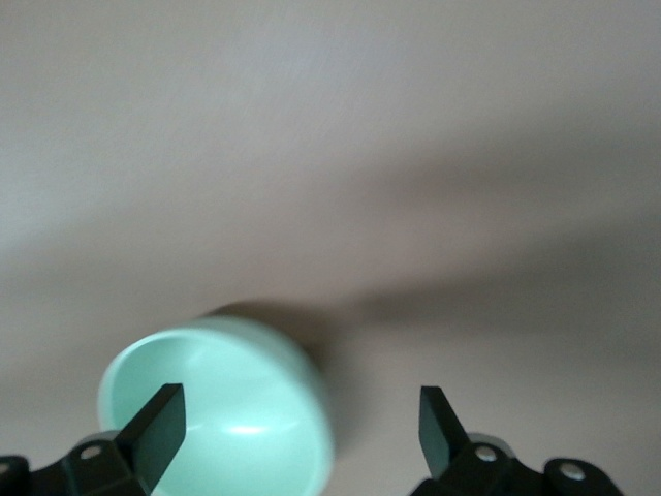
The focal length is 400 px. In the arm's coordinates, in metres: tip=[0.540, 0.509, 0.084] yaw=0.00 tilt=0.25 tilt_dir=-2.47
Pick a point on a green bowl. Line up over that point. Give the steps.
Green bowl: at (258, 439)
Going straight down, the gripper lands at: (341, 309)
Offset right in the image ≈ -0.052 m
Offset up in the image ≈ -0.087 m
Image right, in the arm's axes = (cos(yaw), sin(yaw)) = (cos(0.00), sin(0.00)) = (1.000, 0.000)
Image up, in the arm's axes = (-sin(yaw), cos(yaw)) = (0.000, 1.000)
Move = offset right * image right + offset up * image up = -0.052 * (1.000, 0.000) + (-0.087) * (0.000, 1.000) = (-0.052, -0.087) m
New position = tip + move = (0.540, 0.509) + (-0.052, -0.087) = (0.488, 0.422) m
Length of the move = sqrt((-0.052)^2 + (-0.087)^2) = 0.101 m
Already lined up (within 0.02 m)? 0.101 >= 0.02, so no
